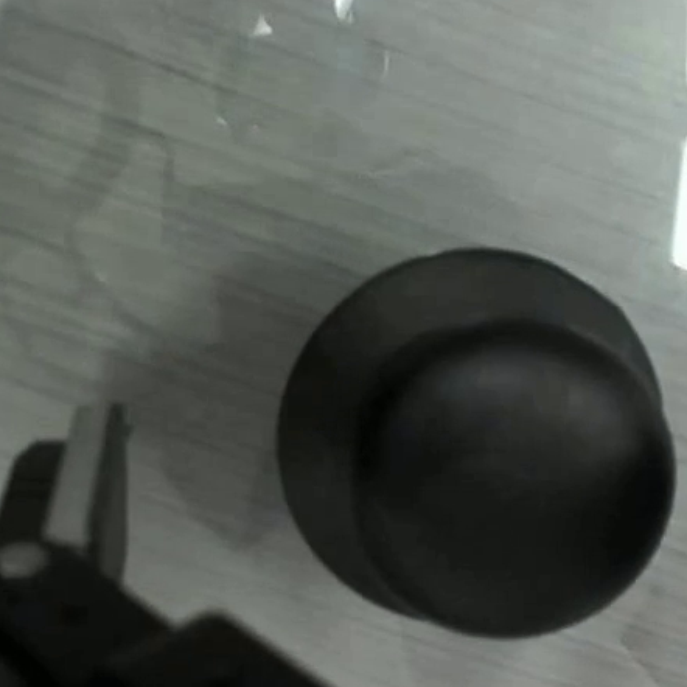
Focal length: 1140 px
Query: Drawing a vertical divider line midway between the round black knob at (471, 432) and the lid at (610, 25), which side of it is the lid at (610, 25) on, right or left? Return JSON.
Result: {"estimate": "right"}
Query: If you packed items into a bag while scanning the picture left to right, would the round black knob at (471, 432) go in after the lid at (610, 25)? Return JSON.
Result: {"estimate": "no"}
